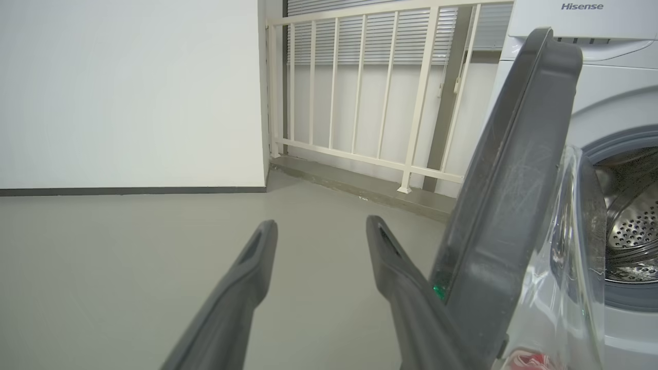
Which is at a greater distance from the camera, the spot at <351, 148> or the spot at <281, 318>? The spot at <351, 148>.
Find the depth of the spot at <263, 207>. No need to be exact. 1.2 meters.
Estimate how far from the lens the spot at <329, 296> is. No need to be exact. 0.7 meters.
